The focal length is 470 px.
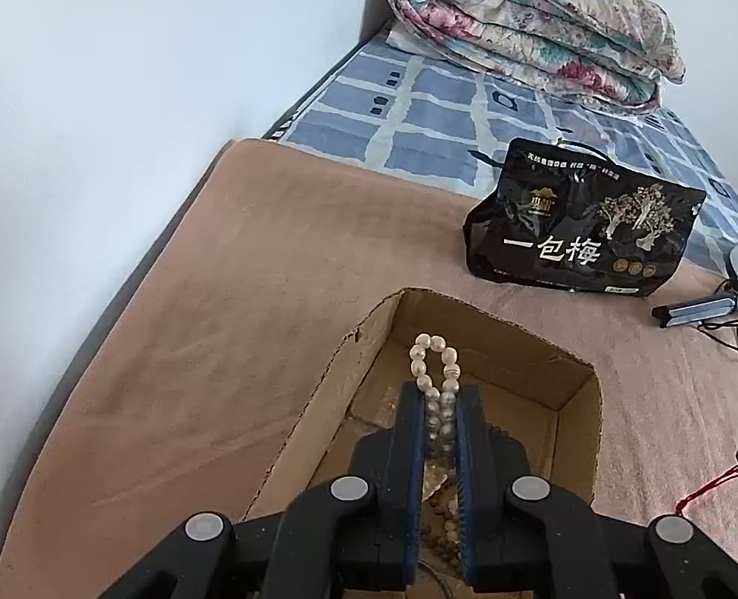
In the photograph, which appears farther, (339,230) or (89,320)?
(339,230)

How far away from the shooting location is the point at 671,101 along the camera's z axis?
4.257ft

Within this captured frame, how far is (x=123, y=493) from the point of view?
25.3cm

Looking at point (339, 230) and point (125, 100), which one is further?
point (339, 230)

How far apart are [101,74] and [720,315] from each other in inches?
27.53

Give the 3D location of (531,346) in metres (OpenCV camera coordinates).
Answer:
(0.119, 0.036, 0.328)

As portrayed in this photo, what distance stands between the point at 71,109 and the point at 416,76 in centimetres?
76.6

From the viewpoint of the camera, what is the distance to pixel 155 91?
0.333 m

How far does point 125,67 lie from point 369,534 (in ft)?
1.135

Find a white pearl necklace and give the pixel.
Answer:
[433,358]

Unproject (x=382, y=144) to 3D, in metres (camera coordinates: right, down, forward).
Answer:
(0.016, -0.218, 0.633)

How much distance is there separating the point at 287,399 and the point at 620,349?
1.064 feet

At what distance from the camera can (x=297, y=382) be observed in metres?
0.339

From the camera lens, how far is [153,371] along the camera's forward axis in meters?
0.319

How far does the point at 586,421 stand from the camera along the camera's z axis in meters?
0.296

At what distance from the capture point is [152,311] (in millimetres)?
353

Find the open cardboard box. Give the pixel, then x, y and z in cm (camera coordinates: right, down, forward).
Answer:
[575, 400], at (15.6, 7.9, 32.8)

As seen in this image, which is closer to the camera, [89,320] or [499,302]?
[89,320]

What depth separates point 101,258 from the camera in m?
0.334
